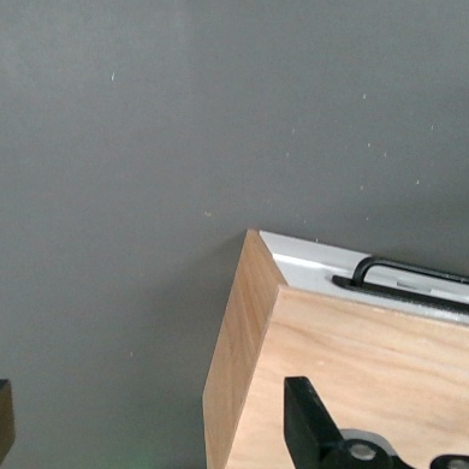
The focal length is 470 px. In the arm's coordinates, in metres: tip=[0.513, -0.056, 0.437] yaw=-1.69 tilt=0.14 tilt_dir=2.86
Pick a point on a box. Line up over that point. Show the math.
Box: pixel (415, 396)
Going straight down, the gripper lands at: (178, 204)
Offset right in the picture ≈ 0.221 m
Offset up in the picture ≈ -0.151 m
Picture right, in the arm's axes = (cos(yaw), sin(yaw)) = (cos(-1.69), sin(-1.69)) = (-0.119, -0.993)
Picture up, in the arm's axes = (-sin(yaw), cos(yaw)) = (0.993, -0.119)
Move = offset right × picture right + offset up × picture up = 0.221 × (-0.119, -0.993) + (-0.151) × (0.993, -0.119) = (-0.176, -0.201) m
Target = tip + move = (0.513, -0.056) + (-0.176, -0.201) = (0.337, -0.257) m
Length of the move = √((-0.176)² + (-0.201)²) = 0.267 m
Lined up before moving (within 0.02 m)? 0.267 ≥ 0.02, so no
